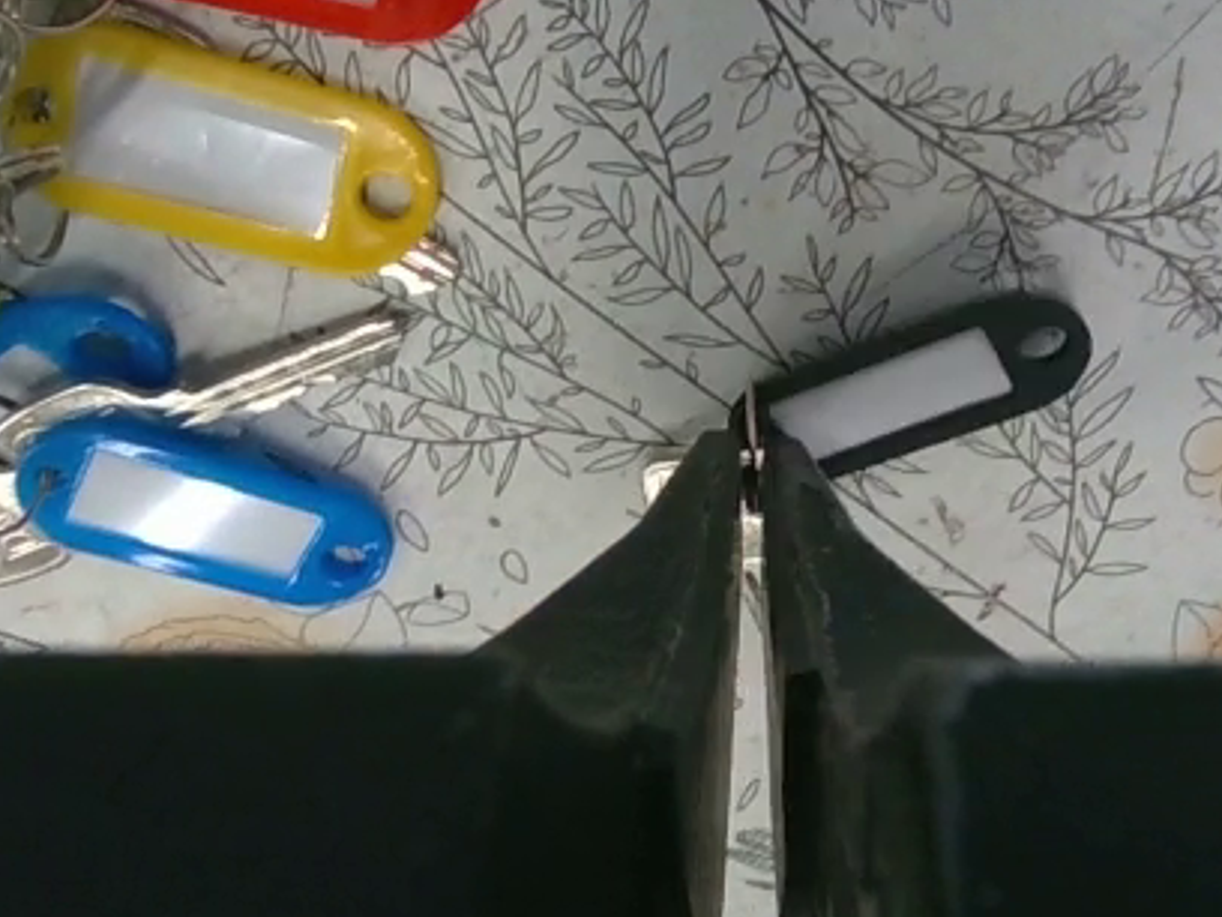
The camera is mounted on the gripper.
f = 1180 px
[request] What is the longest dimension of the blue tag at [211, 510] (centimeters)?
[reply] 4.9 cm.
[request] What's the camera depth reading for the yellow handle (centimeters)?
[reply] 14.4 cm.
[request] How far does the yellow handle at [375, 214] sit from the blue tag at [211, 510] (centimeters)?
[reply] 5.0 cm.
